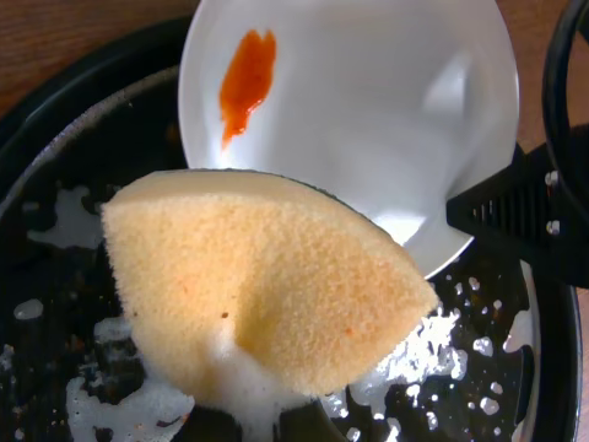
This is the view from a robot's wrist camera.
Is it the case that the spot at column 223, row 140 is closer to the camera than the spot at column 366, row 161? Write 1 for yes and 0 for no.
1
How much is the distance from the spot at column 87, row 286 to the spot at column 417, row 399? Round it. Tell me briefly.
The distance is about 6 inches.
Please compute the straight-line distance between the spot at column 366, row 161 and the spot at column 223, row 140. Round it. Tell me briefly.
They're about 3 inches apart.
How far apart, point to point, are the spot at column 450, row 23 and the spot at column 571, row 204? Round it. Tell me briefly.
~4 inches
